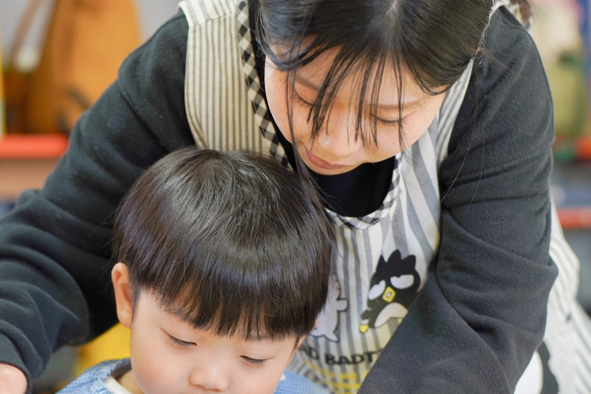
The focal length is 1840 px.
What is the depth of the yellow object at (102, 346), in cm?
270.8
